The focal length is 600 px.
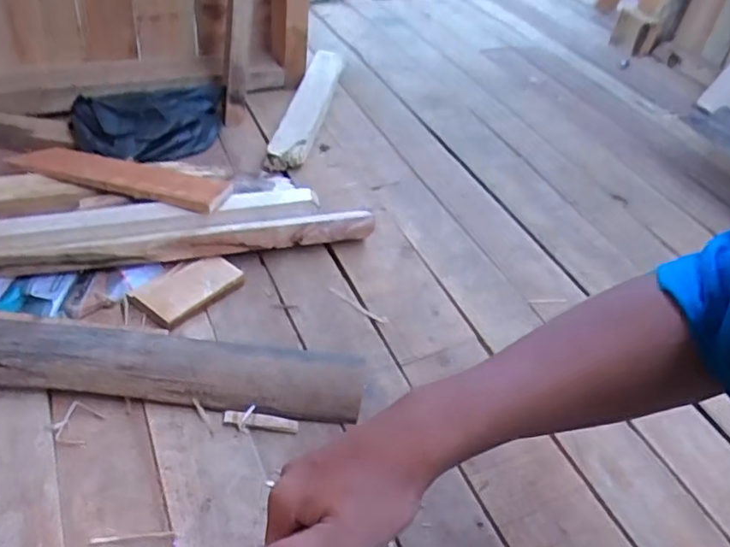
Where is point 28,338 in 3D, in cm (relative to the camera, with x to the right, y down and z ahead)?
(-34.5, 6.6, 60.1)

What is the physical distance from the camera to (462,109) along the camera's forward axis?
118.8 cm

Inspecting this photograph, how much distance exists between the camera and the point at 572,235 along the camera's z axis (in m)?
0.922

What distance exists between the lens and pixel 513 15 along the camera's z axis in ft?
5.574

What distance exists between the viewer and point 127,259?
2.376 feet

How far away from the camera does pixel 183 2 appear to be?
1.086m

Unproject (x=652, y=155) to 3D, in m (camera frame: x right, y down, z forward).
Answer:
(0.536, -0.222, 1.151)

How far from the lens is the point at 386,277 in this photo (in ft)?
2.568

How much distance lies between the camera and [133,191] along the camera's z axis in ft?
2.579

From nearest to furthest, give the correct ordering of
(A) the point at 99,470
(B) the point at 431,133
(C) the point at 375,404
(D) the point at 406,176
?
(A) the point at 99,470 < (C) the point at 375,404 < (D) the point at 406,176 < (B) the point at 431,133

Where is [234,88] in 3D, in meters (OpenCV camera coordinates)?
(-0.225, -0.320, 1.029)

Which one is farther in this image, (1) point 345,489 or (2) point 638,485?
(2) point 638,485

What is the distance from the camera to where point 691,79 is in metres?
1.342

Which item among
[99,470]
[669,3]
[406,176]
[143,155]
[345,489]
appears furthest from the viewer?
[669,3]

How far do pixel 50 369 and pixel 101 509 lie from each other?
0.153 metres

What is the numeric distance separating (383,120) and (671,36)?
0.754 metres

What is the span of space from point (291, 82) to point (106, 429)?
2.937 feet

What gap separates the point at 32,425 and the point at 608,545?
556 millimetres

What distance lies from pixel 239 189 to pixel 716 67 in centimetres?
111.2

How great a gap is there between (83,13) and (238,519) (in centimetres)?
90.7

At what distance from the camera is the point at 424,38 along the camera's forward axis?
155.8 centimetres

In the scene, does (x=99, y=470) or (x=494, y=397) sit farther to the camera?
(x=99, y=470)

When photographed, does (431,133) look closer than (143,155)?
No
